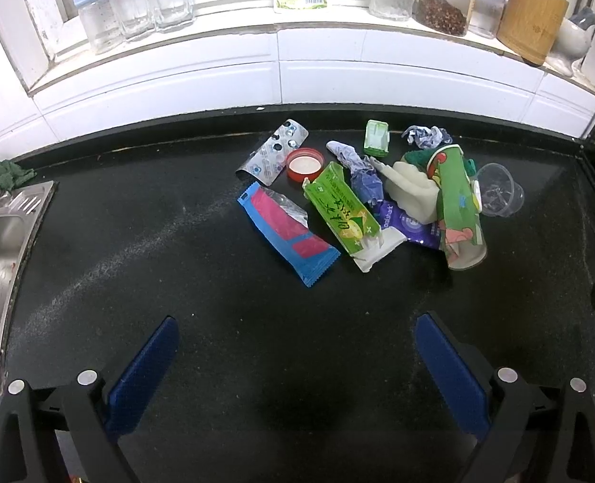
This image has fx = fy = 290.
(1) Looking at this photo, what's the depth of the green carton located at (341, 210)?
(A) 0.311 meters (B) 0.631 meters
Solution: (A)
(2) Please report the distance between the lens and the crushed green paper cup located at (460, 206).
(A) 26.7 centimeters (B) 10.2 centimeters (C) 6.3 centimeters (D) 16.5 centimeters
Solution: (A)
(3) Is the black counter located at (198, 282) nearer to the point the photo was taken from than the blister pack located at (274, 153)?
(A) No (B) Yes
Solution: (B)
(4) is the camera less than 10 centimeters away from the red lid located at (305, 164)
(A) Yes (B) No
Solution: (B)
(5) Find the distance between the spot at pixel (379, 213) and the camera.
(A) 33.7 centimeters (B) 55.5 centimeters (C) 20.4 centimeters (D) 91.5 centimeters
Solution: (A)
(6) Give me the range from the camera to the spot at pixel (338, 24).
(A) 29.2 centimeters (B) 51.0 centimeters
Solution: (A)
